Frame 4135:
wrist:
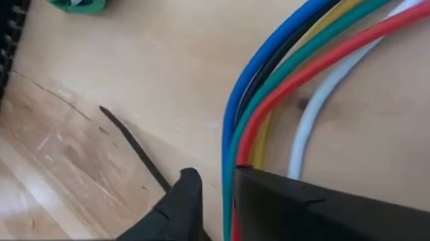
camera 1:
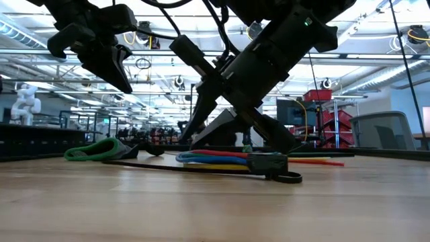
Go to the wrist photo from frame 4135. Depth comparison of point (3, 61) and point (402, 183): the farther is point (3, 61).
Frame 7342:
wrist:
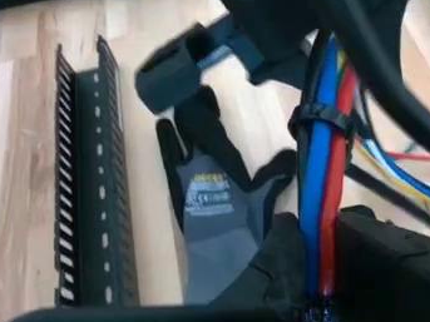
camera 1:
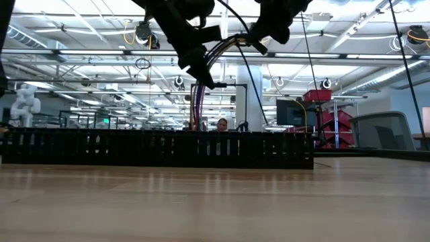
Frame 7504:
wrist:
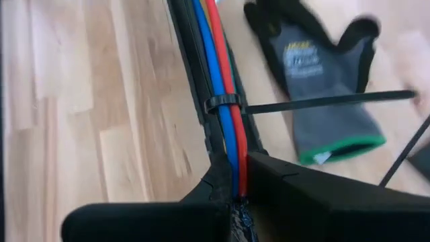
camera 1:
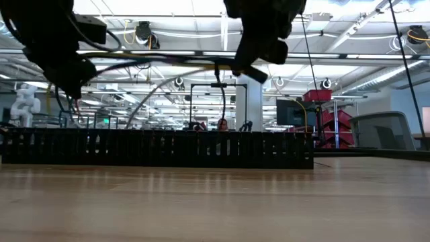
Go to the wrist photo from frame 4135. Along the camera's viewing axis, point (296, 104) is 0.125m out.
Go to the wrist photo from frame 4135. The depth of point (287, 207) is 0.074m.
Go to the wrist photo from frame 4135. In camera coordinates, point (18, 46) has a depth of 0.266m.
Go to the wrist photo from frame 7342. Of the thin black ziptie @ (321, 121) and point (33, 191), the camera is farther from point (33, 191).
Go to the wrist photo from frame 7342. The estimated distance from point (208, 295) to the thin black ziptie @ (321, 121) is 0.258m.
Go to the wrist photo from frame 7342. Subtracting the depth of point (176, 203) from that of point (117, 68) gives 0.099m.
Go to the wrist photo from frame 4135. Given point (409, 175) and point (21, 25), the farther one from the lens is point (21, 25).
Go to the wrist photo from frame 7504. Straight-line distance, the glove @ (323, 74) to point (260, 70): 0.069m.
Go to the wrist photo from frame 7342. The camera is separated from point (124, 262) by 0.347m.
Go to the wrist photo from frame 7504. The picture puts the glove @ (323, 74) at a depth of 0.236m.
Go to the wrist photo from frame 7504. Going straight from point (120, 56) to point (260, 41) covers 0.189m.
